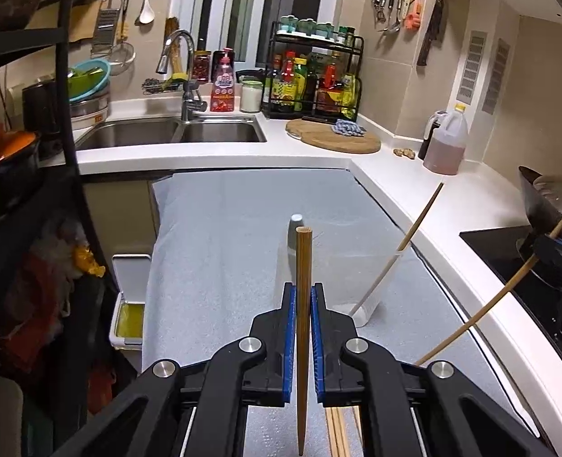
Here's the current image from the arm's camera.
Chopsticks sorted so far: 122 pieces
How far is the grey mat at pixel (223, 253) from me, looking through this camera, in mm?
484
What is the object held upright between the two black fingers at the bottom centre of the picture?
A wooden chopstick
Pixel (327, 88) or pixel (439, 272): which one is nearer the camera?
pixel (439, 272)
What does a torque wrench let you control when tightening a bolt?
It lets you control how much turning force is applied to the bolt.
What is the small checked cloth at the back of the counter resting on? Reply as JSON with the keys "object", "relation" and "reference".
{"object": "small checked cloth", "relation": "on", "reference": "wooden board"}
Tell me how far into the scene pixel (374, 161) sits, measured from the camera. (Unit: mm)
811
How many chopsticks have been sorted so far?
122 pieces
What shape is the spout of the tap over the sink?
Curved, like an upside-down U
